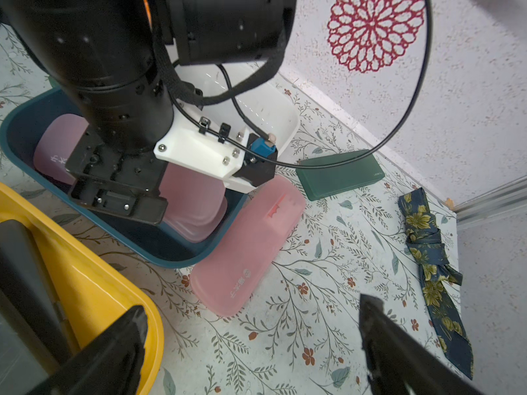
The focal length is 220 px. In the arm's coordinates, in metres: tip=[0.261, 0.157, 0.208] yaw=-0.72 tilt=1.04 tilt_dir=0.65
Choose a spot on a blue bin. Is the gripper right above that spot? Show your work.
Blue bin: at (41, 110)
Where the gripper would land: (198, 328)
Offset right in the image ≈ -0.205 m
Offset up in the image ≈ 0.188 m
Image right, in the arm's axes = (cos(yaw), sin(yaw)) = (cos(-0.72), sin(-0.72)) = (0.752, -0.659)
Image up, in the arm's axes = (-sin(yaw), cos(yaw)) = (0.659, 0.752)
Move = offset right × image right + offset up × image up = -0.205 × (0.752, -0.659) + 0.188 × (0.659, 0.752) = (-0.030, 0.276) m
Goal = tip + move = (0.261, 0.157) + (-0.030, 0.276) = (0.231, 0.433) m
Length of the move = √((-0.030)² + 0.276²) = 0.278 m
Lined up (within 0.02 m)? 0.278 ≥ 0.02, so no
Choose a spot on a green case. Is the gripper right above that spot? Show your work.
Green case: at (329, 181)
Where the gripper would land: (198, 328)
Offset right in the image ≈ 0.203 m
Offset up in the image ≈ 0.222 m
Image right, in the arm's axes = (cos(yaw), sin(yaw)) = (cos(-0.72), sin(-0.72)) = (0.752, -0.659)
Image up, in the arm's axes = (-sin(yaw), cos(yaw)) = (0.659, 0.752)
Move = offset right × image right + offset up × image up = 0.203 × (0.752, -0.659) + 0.222 × (0.659, 0.752) = (0.299, 0.033) m
Goal = tip + move = (0.261, 0.157) + (0.299, 0.033) = (0.560, 0.190) m
Length of the move = √(0.299² + 0.033²) = 0.301 m
Lined up (within 0.02 m)? 0.301 ≥ 0.02, so no
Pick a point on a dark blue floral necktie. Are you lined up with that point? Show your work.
Dark blue floral necktie: at (424, 242)
Where the gripper would land: (198, 328)
Offset right in the image ≈ 0.387 m
Offset up in the image ≈ 0.136 m
Image right, in the arm's axes = (cos(yaw), sin(yaw)) = (cos(-0.72), sin(-0.72)) = (0.752, -0.659)
Image up, in the arm's axes = (-sin(yaw), cos(yaw)) = (0.659, 0.752)
Move = offset right × image right + offset up × image up = 0.387 × (0.752, -0.659) + 0.136 × (0.659, 0.752) = (0.381, -0.153) m
Goal = tip + move = (0.261, 0.157) + (0.381, -0.153) = (0.642, 0.004) m
Length of the move = √(0.381² + (-0.153)²) = 0.411 m
Lined up (within 0.02 m)? 0.411 ≥ 0.02, so no
